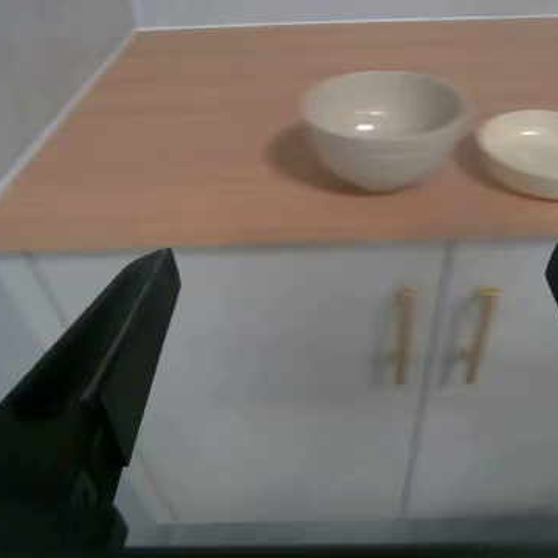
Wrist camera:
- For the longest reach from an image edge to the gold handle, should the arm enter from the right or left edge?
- Left
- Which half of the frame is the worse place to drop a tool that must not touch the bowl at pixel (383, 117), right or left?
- Right
